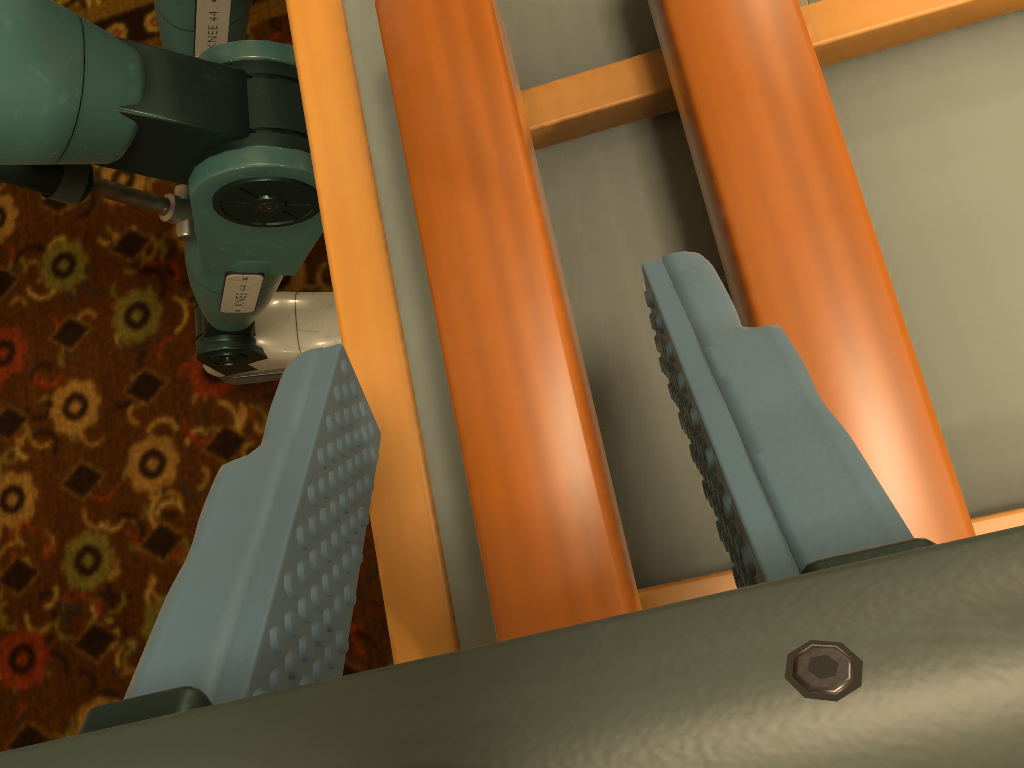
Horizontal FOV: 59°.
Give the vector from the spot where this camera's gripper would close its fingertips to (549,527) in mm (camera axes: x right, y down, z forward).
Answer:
(9, 34, 28)

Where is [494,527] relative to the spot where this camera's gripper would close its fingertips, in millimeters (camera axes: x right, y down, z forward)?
(-2, 35, 30)

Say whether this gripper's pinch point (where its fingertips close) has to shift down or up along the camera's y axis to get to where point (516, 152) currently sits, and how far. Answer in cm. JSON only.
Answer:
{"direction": "up", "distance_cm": 4.6}

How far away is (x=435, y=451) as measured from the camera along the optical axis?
23.1 cm

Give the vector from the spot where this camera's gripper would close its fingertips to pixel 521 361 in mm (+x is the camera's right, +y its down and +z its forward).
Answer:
(3, 1, 36)

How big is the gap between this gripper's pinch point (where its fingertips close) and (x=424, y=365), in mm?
86

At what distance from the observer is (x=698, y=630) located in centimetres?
6.3

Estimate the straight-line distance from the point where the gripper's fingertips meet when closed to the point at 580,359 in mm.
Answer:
53

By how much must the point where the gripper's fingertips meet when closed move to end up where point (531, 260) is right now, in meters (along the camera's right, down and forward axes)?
(0.005, -0.021, 0.041)

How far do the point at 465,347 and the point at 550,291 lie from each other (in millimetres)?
22

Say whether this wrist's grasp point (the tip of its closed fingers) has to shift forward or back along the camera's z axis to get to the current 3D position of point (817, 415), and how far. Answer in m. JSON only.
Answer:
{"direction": "back", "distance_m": 0.053}

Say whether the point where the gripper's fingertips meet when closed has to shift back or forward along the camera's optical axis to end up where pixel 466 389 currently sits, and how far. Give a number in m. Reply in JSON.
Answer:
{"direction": "forward", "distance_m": 0.038}

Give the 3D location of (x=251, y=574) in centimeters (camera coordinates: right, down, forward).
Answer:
(-3.0, 2.2, 10.3)

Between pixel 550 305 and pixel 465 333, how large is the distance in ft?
0.06

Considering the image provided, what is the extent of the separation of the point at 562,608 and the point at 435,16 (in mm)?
138

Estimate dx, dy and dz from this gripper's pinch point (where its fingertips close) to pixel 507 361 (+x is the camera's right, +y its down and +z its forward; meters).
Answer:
(0.000, 0.001, 0.037)

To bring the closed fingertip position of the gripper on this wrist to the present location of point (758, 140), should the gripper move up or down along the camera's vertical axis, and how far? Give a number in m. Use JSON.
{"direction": "up", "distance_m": 0.046}

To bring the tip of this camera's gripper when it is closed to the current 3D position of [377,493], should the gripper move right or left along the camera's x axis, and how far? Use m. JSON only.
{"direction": "left", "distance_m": 0.033}

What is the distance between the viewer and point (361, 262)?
24.6 cm

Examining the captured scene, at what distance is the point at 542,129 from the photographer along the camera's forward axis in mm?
232
